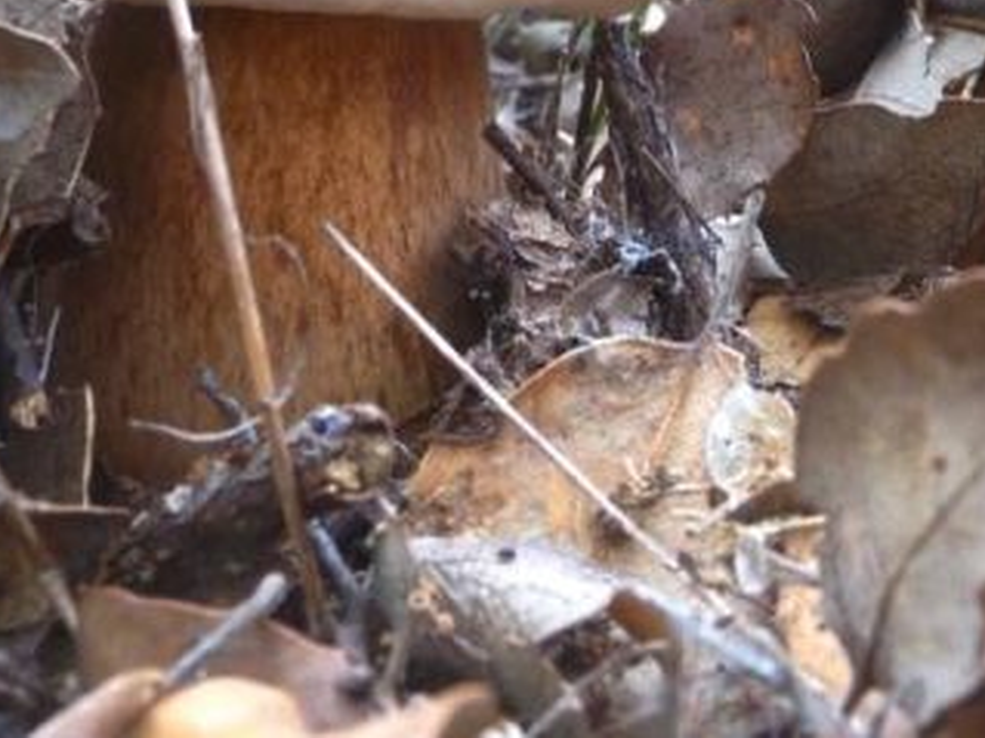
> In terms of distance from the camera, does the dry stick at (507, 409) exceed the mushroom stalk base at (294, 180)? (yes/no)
No
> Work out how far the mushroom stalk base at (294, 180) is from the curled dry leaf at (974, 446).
14 cm
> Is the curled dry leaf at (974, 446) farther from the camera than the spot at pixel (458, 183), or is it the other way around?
The spot at pixel (458, 183)
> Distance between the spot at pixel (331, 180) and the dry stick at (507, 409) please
6 cm
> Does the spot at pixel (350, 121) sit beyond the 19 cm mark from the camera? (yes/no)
Yes
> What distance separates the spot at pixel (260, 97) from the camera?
36 cm
